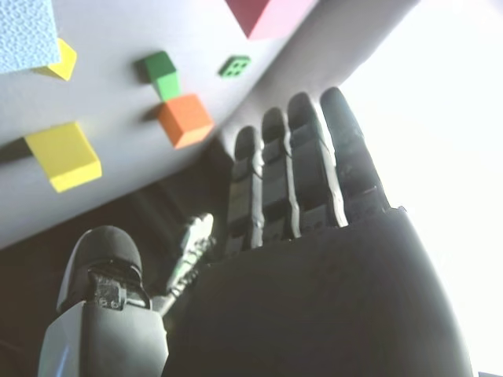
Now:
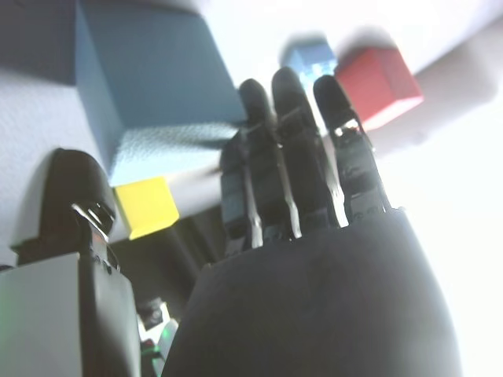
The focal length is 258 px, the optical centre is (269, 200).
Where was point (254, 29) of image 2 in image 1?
out of view
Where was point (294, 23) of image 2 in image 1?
out of view
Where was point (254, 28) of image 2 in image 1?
out of view
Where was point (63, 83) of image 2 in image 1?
out of view
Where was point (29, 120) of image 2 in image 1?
out of view
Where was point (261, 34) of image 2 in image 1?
out of view
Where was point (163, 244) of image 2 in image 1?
[133, 217]
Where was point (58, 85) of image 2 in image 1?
out of view
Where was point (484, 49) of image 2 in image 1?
out of view
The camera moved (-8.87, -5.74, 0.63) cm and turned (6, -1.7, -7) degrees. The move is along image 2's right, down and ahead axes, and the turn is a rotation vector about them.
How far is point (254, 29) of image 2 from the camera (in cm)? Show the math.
Match in image 1: out of view, so can't triangulate
Depth ≈ 16.0 cm
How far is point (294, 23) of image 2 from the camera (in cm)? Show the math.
Match in image 1: out of view, so can't triangulate
Depth ≈ 17.2 cm
